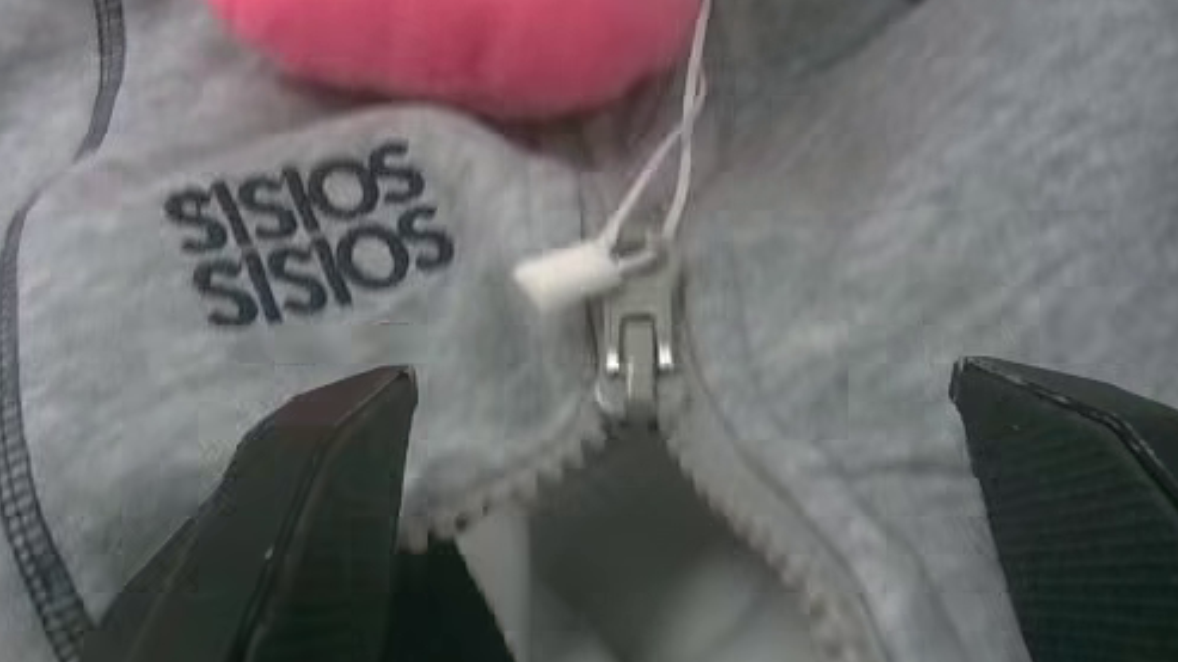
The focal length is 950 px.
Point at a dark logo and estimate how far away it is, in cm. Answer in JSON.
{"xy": [290, 242], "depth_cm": 11.6}
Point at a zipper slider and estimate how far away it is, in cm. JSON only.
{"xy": [636, 338], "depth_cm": 10.7}
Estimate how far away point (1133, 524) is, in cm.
7.2
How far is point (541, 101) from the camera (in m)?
0.133
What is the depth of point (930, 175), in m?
0.117
